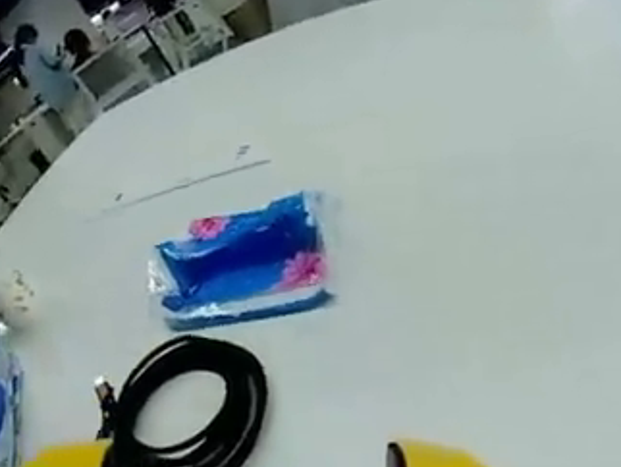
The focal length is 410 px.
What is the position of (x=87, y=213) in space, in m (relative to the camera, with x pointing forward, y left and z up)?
(0.533, 0.324, 0.035)

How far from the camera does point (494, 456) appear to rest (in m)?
0.145

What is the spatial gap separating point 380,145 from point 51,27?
19.121 feet

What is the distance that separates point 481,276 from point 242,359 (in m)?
0.146

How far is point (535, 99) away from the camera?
31.8cm

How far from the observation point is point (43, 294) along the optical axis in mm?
413

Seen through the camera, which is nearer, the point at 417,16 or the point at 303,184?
the point at 303,184

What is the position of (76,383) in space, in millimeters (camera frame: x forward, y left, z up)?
(276, 189, -122)

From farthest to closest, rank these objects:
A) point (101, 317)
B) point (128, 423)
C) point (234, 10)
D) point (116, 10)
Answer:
point (116, 10), point (234, 10), point (101, 317), point (128, 423)

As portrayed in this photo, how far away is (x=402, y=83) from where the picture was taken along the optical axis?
42.8cm

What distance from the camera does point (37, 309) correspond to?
390 millimetres

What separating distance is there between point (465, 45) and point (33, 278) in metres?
0.649

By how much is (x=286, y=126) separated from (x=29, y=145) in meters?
4.598

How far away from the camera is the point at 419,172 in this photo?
1.001 feet

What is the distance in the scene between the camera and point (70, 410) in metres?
0.255

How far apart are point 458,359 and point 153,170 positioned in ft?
1.550

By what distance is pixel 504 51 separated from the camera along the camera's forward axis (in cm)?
40.6

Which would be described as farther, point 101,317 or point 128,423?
point 101,317

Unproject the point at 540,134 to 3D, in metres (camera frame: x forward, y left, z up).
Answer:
(0.283, -0.188, 0.081)

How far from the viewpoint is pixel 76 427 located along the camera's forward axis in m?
0.240

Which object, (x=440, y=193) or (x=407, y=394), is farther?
(x=440, y=193)

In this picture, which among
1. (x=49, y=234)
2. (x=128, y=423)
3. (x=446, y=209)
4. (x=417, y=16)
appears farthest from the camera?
(x=417, y=16)

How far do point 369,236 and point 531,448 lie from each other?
0.173m
